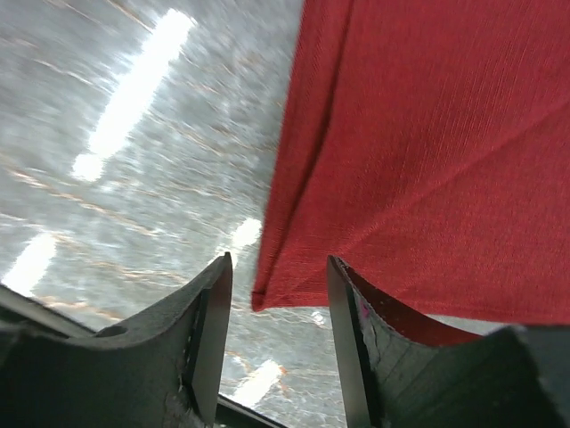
What is the distance between pixel (185, 334) and pixel (350, 288), measured point to point, in inches? Number only.
2.0
For the log: distance between pixel (139, 237) and pixel (408, 240), in inches? Number only.
5.8
Measured from the camera, is pixel (139, 237) farther than pixel (185, 334)? Yes or no?
yes
Can you measure pixel (534, 235) to pixel (323, 83), in inches? Number only.
5.9
Which one is more distant from the lens: pixel (350, 288) or pixel (323, 83)?
pixel (323, 83)
What depth does the camera see pixel (534, 235) at, in inches? Number only.
7.8
Checking: how far is pixel (142, 191) from my camera right now, in inches? Number only.
7.0
